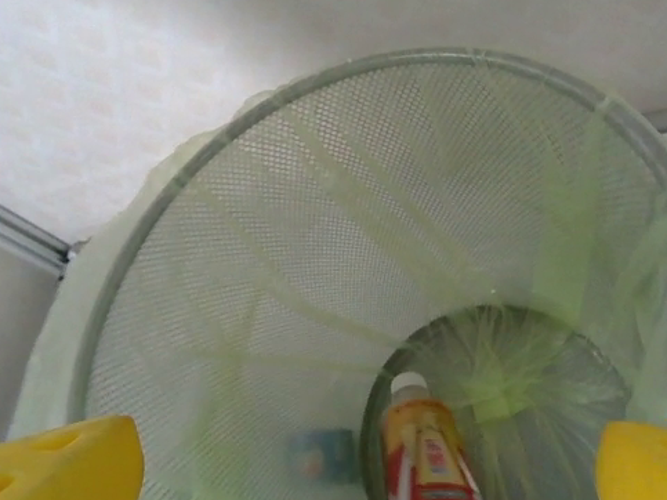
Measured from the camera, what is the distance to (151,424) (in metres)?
0.27

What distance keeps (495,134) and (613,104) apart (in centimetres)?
7.9

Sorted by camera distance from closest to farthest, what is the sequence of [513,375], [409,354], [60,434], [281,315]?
1. [60,434]
2. [281,315]
3. [513,375]
4. [409,354]

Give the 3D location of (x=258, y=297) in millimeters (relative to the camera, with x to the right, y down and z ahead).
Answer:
(-46, 30, 344)

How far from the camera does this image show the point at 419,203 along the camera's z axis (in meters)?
0.34

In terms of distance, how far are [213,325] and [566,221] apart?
206 mm

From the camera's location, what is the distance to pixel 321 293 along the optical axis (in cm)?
37.8

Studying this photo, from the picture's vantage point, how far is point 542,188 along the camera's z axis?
27.7 cm

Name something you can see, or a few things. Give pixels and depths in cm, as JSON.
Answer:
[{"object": "red-labelled bottle", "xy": [431, 474], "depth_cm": 37.8}]

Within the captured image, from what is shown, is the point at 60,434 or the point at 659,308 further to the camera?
the point at 659,308

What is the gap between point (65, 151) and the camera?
0.64 metres

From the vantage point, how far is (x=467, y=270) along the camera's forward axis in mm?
407

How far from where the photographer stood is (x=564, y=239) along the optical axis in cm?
30.4

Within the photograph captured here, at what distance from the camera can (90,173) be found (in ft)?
2.23

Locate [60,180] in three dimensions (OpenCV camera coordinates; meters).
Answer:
(-0.343, -0.088, 0.699)

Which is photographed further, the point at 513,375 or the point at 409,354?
the point at 409,354

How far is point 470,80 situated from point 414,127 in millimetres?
48

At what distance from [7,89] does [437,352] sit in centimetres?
49.4
